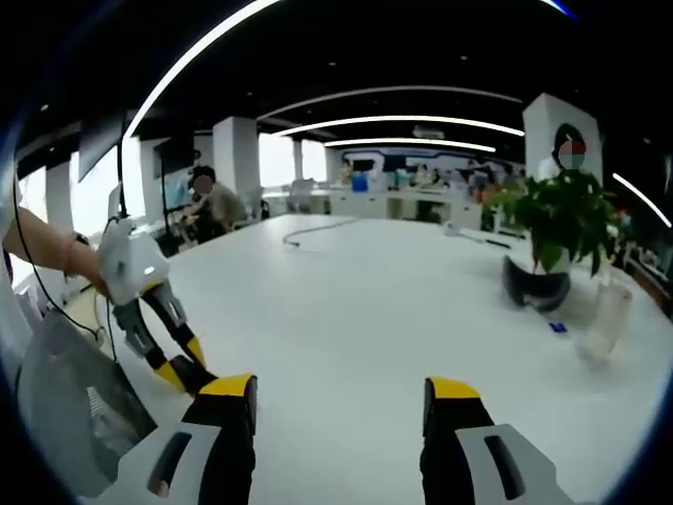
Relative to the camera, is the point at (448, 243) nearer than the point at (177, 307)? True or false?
false
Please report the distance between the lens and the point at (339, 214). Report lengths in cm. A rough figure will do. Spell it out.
two hundred seventy-two centimetres
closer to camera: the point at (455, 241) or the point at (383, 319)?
the point at (383, 319)
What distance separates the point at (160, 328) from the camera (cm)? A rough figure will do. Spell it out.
thirty-two centimetres
